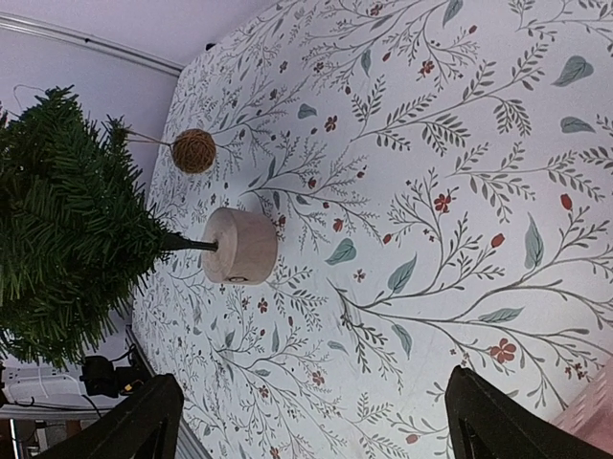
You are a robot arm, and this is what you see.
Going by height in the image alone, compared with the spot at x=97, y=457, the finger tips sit higher.
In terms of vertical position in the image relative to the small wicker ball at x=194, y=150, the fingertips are further down.
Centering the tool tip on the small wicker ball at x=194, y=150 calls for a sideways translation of 13 cm left.
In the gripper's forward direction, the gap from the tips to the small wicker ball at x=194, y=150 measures 29 cm.
